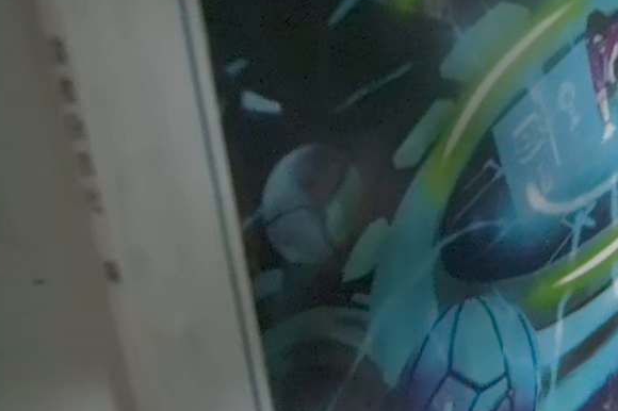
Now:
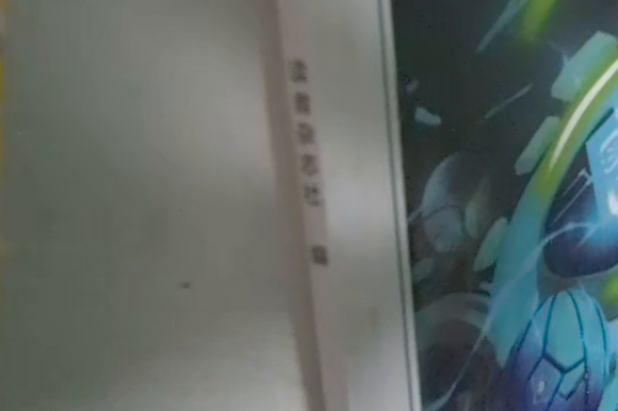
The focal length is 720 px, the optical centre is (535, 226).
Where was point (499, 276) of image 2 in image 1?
[379, 285]
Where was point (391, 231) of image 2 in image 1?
[217, 239]
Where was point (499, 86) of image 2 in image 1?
[364, 66]
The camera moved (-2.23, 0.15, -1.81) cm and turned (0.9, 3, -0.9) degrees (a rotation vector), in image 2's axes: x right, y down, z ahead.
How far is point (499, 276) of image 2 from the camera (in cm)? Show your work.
Same point in image 1: (379, 285)
Lens distortion: small
Corrected for the turn = (379, 285) rotated by (-0.9, -3, 0.9) degrees = (338, 294)
Disparity in x = 338 - 499 = -161 px
Pixels from centre = 338 - 535 = -197 px
Depth = (focal length * move right - pixels from centre * move ahead) / disparity = (720 * (-2.23) - (-197) * (-1.81)) / (-161) = (-1605.6 - 356.57) / (-161) = -1962.17 / (-161) = 12.2 cm
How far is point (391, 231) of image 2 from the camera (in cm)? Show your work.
Same point in image 1: (217, 239)
Lens distortion: small
Corrected for the turn = (217, 239) rotated by (-0.9, -3, 0.9) degrees = (170, 245)
Disparity in x = 170 - 391 = -221 px
Pixels from centre = 170 - 535 = -365 px
Depth = (focal length * move right - pixels from centre * move ahead) / disparity = (720 * (-2.23) - (-365) * (-1.81)) / (-221) = (-1605.6 - 660.65) / (-221) = -2266.25 / (-221) = 10.3 cm
